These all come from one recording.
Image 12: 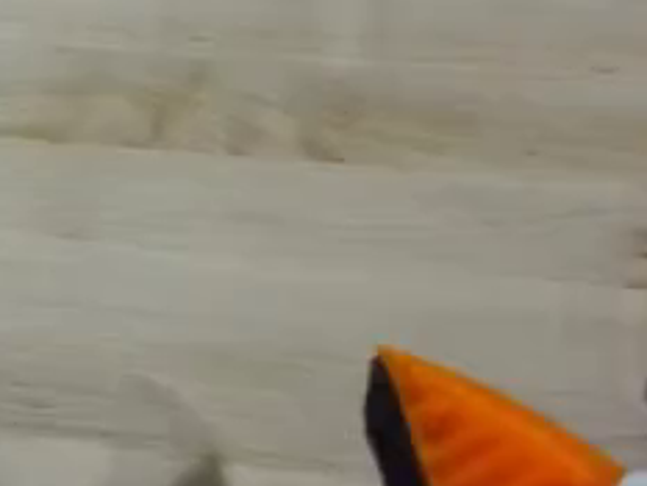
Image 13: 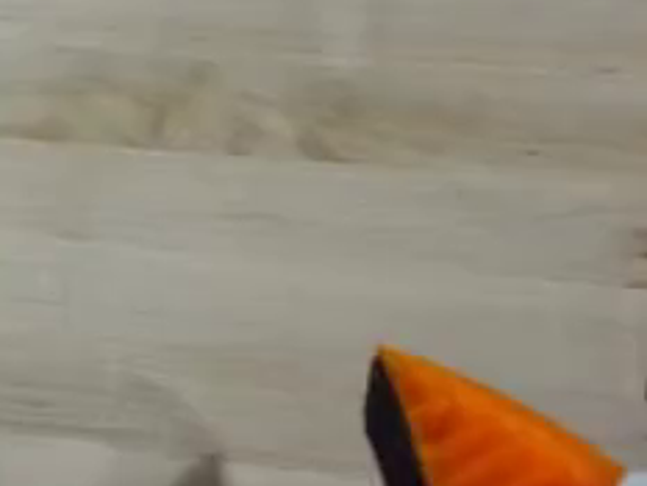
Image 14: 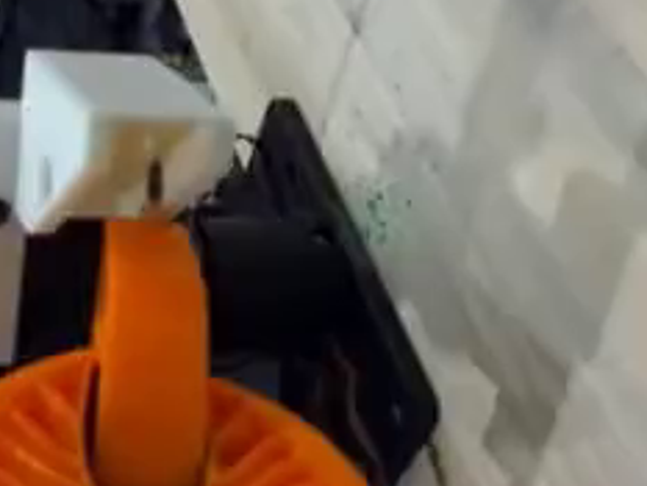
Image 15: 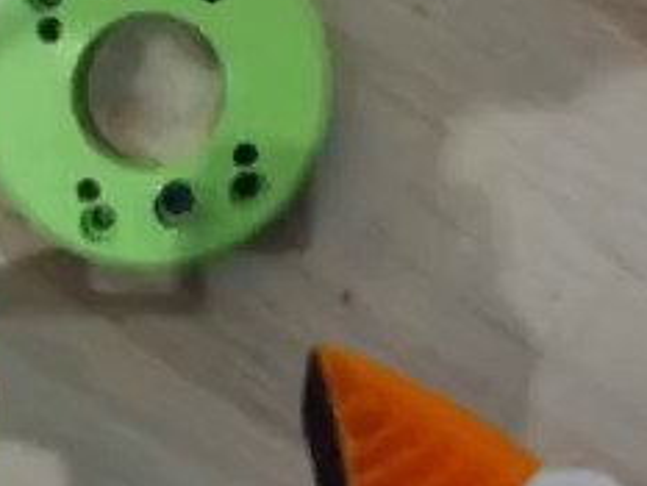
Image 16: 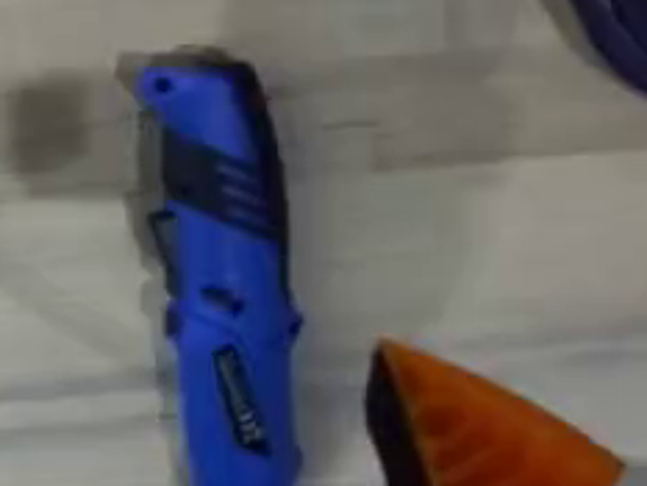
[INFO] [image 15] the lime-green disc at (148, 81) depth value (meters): 0.263
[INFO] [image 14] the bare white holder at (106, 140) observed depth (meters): 0.212
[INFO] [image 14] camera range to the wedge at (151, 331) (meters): 0.178
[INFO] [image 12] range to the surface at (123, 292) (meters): 0.442
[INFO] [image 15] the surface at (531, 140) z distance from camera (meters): 0.282
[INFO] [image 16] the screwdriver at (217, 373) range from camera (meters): 0.399
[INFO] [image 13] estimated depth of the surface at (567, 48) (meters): 0.482
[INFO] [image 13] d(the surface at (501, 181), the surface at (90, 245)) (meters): 0.179
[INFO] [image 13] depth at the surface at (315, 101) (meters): 0.472
